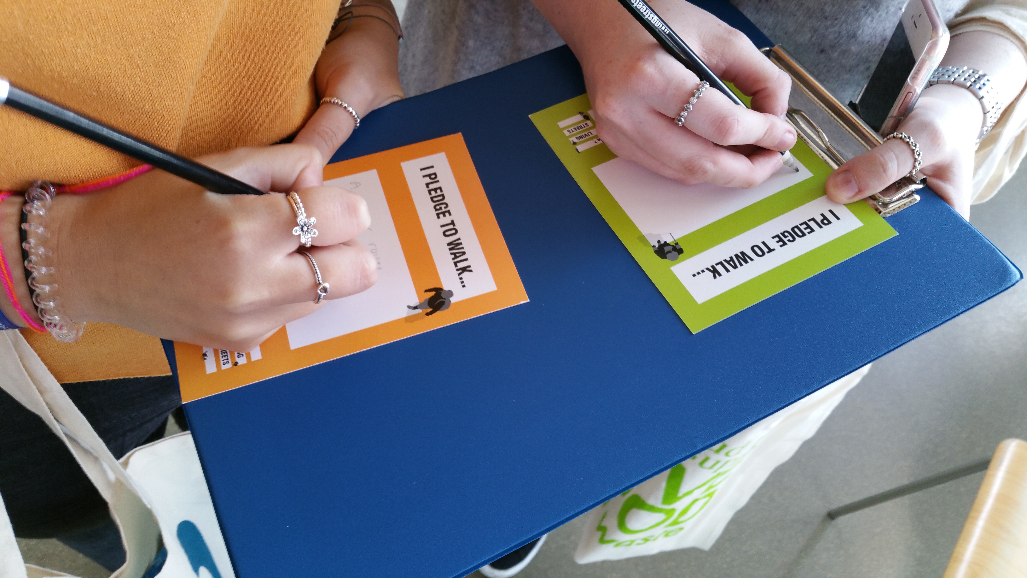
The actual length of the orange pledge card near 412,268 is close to 6.0 inches.
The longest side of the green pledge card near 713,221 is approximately 6.3 inches.
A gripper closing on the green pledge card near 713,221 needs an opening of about 3.6 inches.
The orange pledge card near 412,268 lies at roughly 11.1 inches from the camera.
